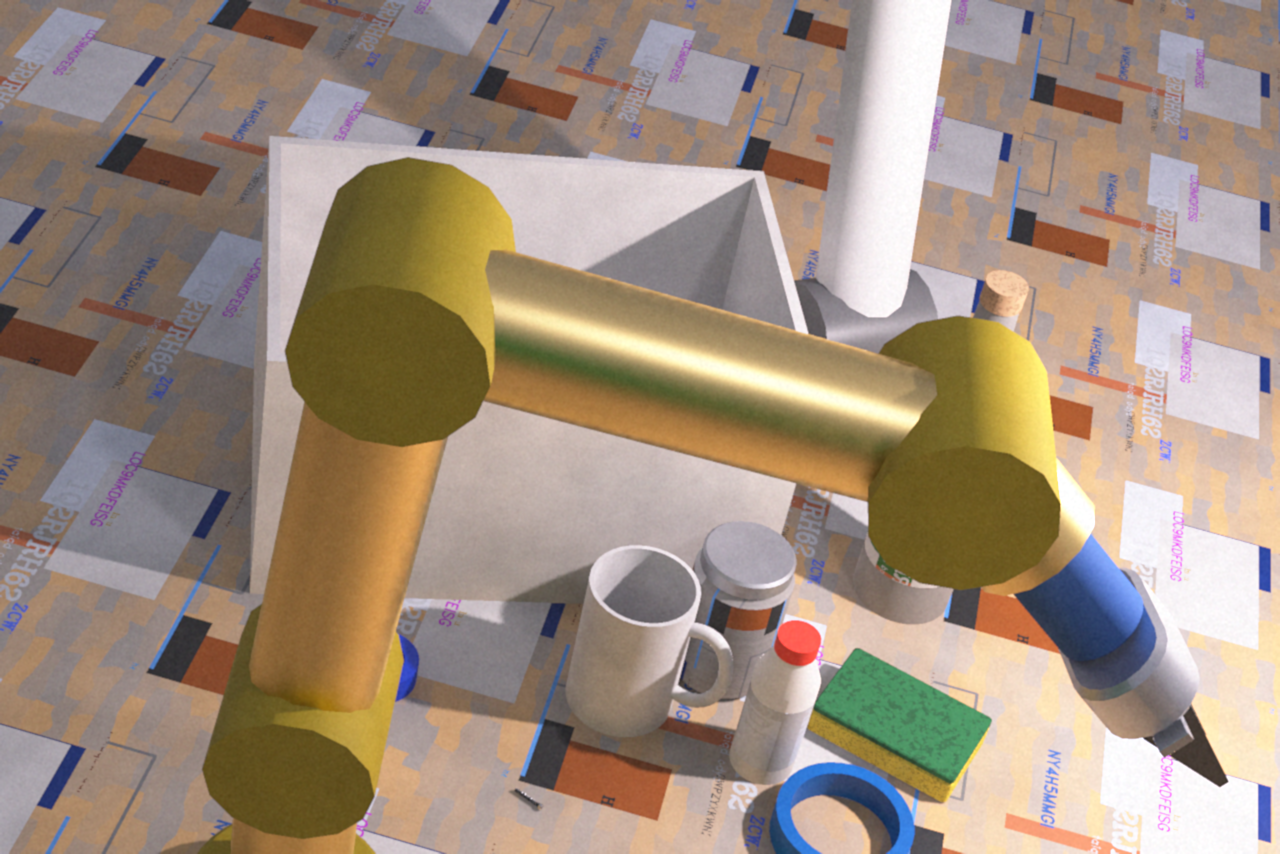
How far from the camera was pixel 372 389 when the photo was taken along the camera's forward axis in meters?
1.021

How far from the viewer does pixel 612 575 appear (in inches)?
60.21

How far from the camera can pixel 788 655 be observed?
4.774 feet

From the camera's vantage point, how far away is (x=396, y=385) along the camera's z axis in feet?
3.342

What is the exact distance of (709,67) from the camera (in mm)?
2233

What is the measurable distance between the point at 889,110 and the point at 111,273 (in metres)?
0.664

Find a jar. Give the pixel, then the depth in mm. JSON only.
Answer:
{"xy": [739, 600], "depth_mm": 1514}

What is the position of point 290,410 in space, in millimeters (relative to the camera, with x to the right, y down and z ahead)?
(-235, -11, 1470)

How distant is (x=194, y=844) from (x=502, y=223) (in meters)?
0.548

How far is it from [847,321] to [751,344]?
0.664 meters

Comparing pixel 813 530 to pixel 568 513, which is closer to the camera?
pixel 568 513

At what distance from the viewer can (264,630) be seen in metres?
1.181

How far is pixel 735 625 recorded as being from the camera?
152.5 cm

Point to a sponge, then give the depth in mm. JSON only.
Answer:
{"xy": [899, 724], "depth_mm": 1554}

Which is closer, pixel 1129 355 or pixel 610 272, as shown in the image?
pixel 610 272

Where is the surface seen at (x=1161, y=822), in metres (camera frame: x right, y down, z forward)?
(0.372, 0.282, 1.563)

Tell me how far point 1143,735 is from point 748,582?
1.345ft

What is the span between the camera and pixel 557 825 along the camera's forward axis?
1.470 metres

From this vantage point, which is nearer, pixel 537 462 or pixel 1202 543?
pixel 537 462
